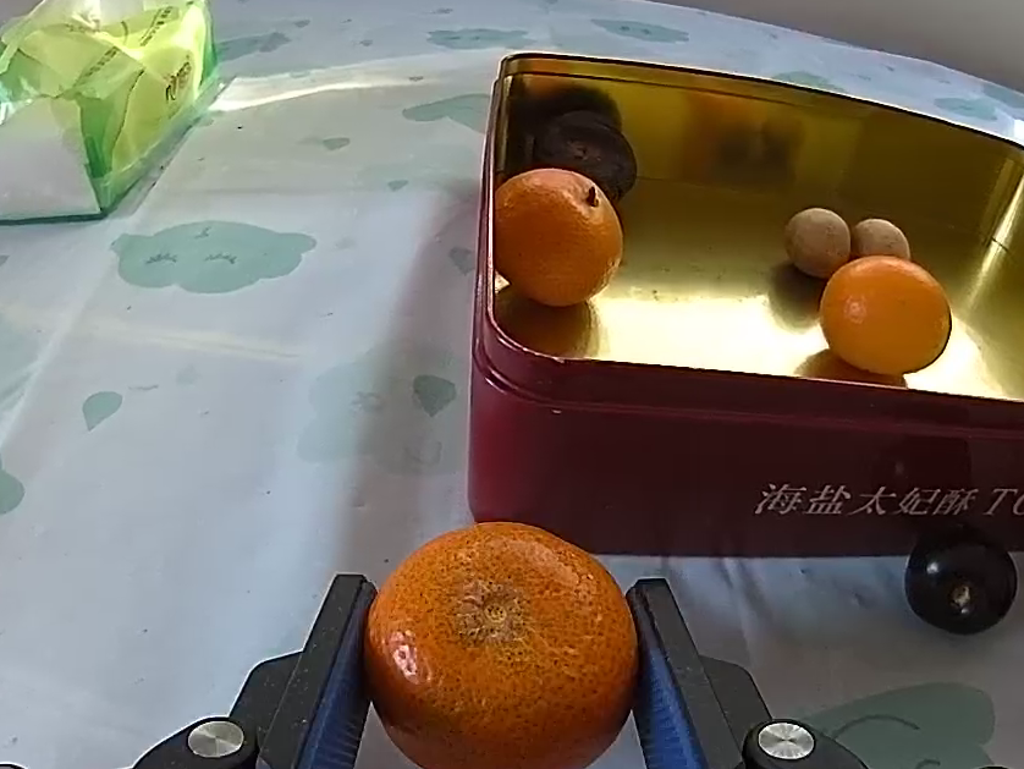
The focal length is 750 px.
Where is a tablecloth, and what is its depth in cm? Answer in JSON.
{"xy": [5, 429], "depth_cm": 17.2}
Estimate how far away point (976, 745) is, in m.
0.12
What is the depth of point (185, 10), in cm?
29.6
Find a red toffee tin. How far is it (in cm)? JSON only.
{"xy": [862, 455], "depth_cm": 13.8}
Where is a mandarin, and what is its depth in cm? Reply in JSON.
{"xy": [501, 658], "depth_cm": 9.4}
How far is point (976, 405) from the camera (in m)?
0.13
